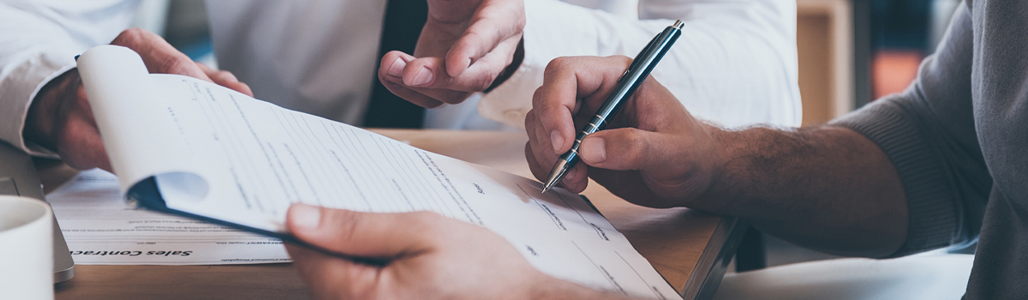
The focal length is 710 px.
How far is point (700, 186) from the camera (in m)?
0.436
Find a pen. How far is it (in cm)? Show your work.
Pixel: (618, 96)
Opposite edges: (543, 190), (678, 20)
Span in pixels = sqrt((678 - 543)^2 + (190 - 20)^2) = 217 px
Physical span ≈ 13.3 cm
Depth = focal length * physical span / span in pixels = 710 * 13.3 / 217 = 43.5 cm
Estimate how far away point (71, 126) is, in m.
0.539
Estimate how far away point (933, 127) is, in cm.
55.4
